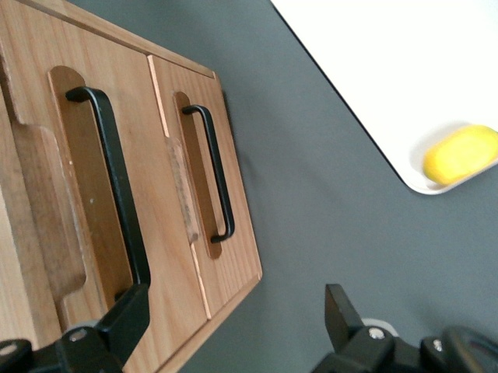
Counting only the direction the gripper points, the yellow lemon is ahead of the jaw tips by 18.5 cm.
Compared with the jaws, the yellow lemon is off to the right.
